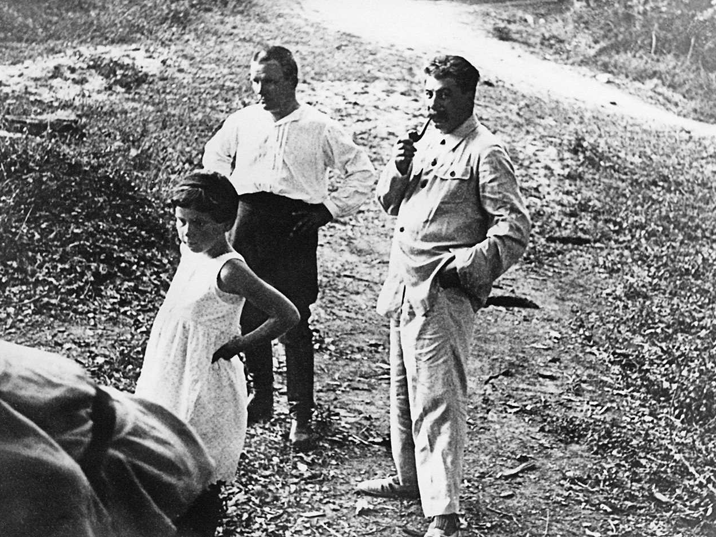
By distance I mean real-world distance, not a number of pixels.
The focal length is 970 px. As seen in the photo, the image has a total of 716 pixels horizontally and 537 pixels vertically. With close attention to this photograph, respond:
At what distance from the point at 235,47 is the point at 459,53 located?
1.03 m

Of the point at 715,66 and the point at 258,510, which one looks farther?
the point at 715,66

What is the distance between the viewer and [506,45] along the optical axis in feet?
15.1

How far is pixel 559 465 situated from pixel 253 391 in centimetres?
134

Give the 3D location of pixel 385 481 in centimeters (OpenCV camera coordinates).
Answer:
(11, 87, 396)

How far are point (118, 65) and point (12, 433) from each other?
1.93 metres

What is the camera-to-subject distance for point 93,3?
14.4ft

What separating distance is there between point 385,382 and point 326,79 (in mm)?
1403

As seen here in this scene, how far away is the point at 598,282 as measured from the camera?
4.50 meters

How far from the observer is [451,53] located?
4504 mm

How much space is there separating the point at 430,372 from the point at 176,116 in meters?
1.75

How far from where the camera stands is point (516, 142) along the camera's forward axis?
4.61 m

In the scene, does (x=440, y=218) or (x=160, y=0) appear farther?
(x=160, y=0)

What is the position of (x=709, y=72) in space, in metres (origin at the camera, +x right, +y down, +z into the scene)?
(1.68, -0.94, 4.66)

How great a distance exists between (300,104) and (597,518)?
2133 mm

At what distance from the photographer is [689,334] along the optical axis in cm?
443

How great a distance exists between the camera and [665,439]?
4.25 meters

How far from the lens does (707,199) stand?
459 centimetres

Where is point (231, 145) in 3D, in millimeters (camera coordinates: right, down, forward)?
(-536, -521, 4125)

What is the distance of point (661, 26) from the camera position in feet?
14.9

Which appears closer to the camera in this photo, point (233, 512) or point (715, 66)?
point (233, 512)
